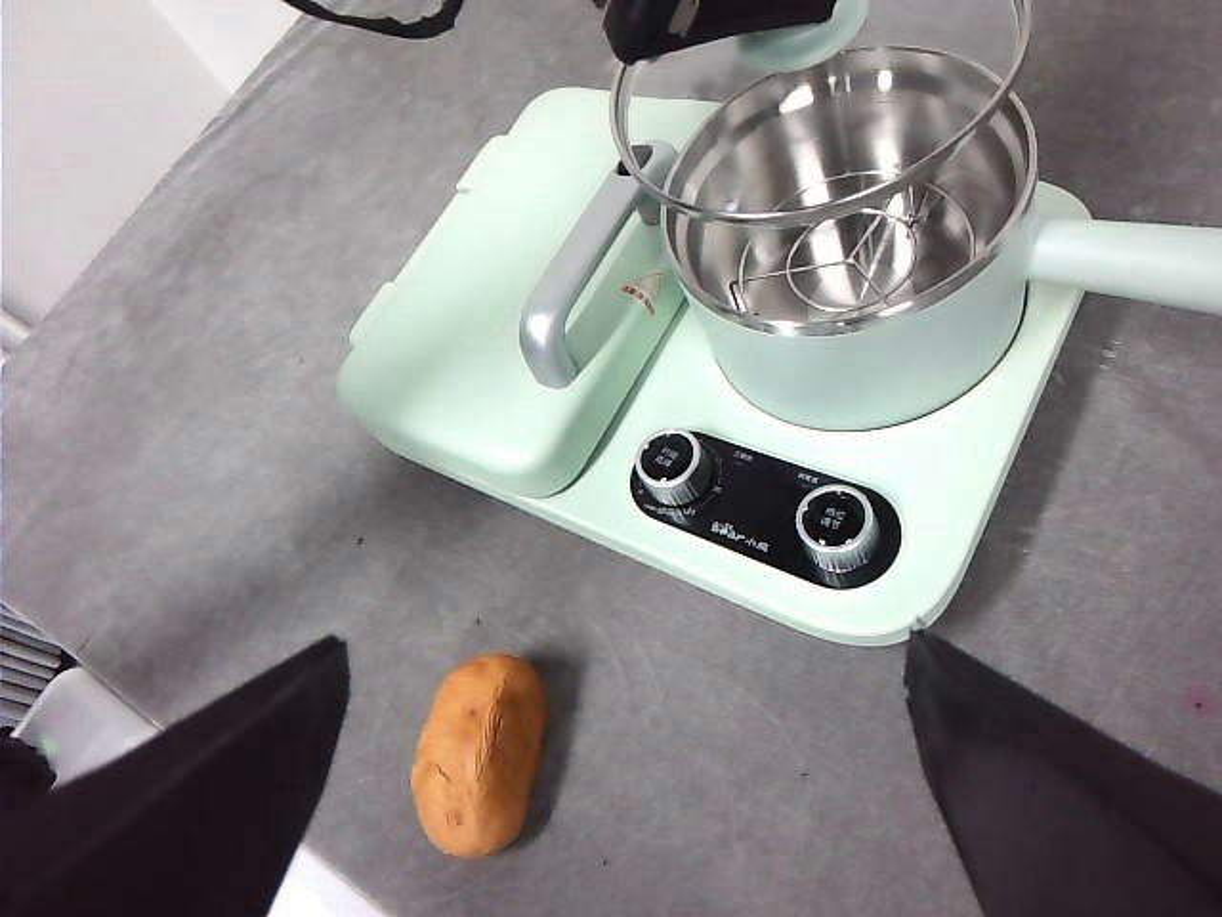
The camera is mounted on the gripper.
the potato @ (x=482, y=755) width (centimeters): 5.9
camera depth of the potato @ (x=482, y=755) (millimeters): 398
